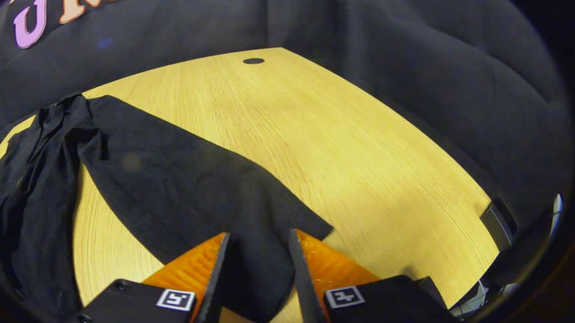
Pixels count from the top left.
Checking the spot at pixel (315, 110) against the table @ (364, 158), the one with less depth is the table @ (364, 158).
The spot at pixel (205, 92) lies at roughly 33.2 centimeters from the camera.
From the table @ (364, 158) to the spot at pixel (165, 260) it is 22.7 centimeters.
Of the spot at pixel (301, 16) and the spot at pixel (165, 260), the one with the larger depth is the spot at pixel (301, 16).
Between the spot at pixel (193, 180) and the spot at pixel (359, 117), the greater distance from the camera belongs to the spot at pixel (359, 117).
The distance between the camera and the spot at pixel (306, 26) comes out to 63.9 centimeters.
